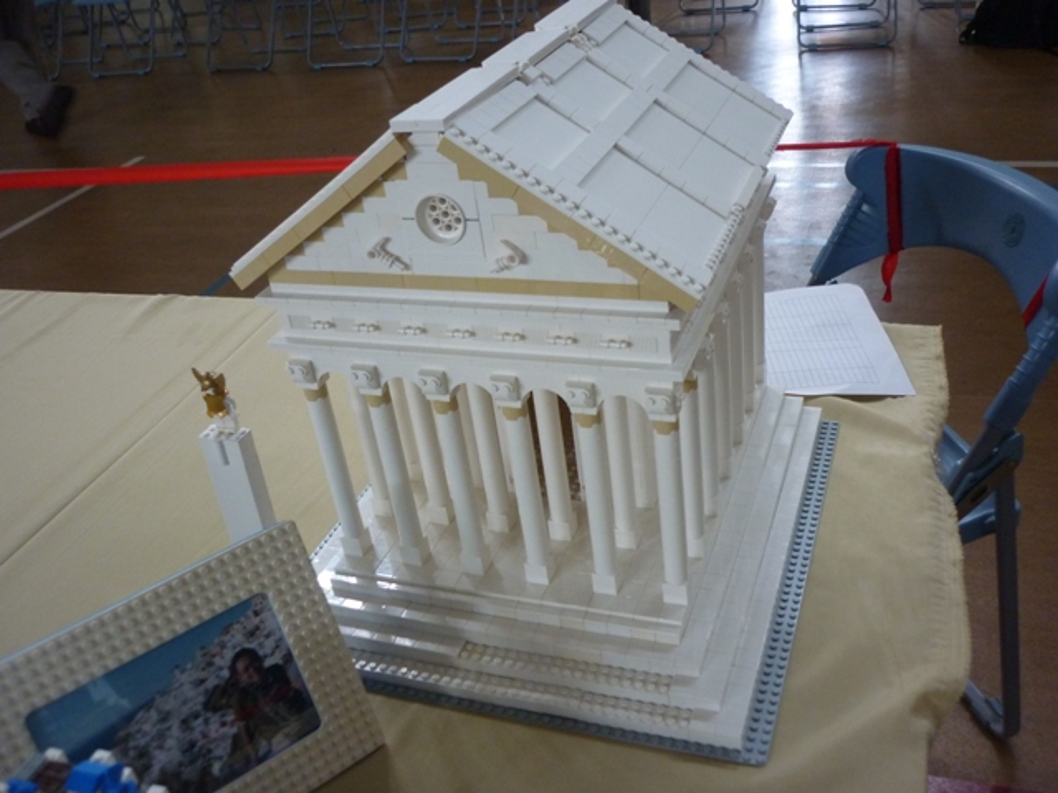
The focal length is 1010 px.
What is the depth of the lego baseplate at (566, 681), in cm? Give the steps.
Edge pixels: (315, 568), (810, 568)
Real size: about 39.1 cm
Apparent size = 810 - 315 = 495 px
Distance = focal length * real size / apparent size = 1010 * 39.1 / 495 = 79.8 cm
